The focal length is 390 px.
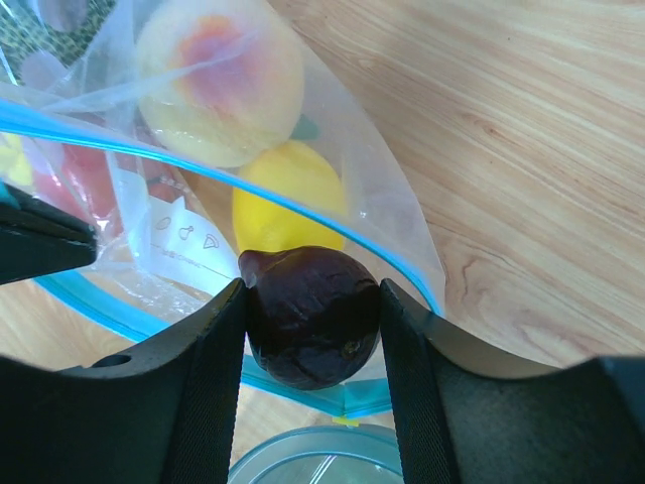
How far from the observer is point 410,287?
240 millimetres

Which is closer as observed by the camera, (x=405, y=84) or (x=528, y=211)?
(x=528, y=211)

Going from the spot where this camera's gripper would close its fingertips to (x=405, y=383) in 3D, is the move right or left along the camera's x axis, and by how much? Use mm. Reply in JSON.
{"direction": "right", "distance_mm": 26}

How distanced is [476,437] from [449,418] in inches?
0.46

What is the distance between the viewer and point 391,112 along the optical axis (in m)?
0.24

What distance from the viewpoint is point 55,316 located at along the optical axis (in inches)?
12.69

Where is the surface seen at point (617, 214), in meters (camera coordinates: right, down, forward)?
(0.159, -0.014, 0.205)

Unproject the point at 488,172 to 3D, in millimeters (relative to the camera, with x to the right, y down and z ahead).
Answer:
(98, -39, 224)

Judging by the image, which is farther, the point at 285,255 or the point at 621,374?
the point at 285,255

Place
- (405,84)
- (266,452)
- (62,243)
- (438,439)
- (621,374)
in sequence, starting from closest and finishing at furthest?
1. (621,374)
2. (438,439)
3. (62,243)
4. (266,452)
5. (405,84)

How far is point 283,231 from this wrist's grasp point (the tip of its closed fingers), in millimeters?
39

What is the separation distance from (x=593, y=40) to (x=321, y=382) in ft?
0.75

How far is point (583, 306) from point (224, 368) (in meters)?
0.20

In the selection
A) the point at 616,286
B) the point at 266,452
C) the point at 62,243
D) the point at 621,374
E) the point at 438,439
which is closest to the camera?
the point at 621,374

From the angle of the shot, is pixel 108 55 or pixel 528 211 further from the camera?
pixel 528 211

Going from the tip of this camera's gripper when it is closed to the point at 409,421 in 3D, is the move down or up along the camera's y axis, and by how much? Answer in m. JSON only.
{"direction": "down", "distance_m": 0.029}

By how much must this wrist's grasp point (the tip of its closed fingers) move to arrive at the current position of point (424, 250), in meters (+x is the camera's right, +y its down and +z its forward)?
(0.065, -0.014, 0.085)

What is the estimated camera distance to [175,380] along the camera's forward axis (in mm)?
74

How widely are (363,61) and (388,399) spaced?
0.20 m

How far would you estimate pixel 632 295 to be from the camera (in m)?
0.20

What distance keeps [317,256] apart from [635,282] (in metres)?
0.18

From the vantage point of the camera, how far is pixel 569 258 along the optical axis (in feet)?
0.69

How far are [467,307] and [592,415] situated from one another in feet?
0.64

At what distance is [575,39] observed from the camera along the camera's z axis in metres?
0.21

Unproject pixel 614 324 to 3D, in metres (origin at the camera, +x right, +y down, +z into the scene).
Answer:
(0.157, 0.045, 0.205)

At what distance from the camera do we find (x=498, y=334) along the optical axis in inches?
8.72

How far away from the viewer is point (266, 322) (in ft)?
0.41
